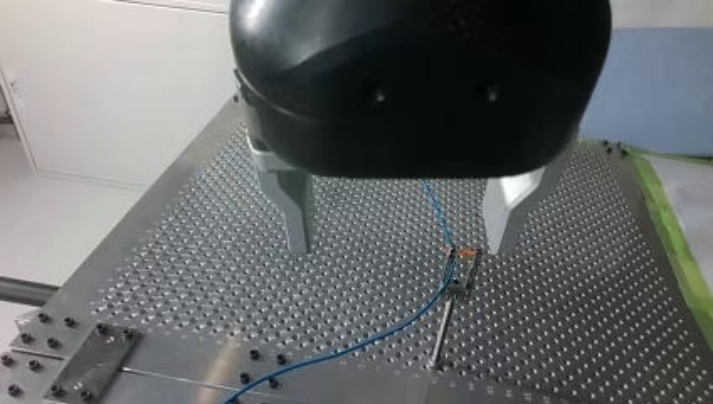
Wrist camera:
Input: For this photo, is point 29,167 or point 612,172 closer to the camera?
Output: Point 612,172.
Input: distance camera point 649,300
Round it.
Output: 0.68 m.
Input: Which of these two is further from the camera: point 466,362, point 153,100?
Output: Point 153,100.
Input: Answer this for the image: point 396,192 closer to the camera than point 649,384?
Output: No.
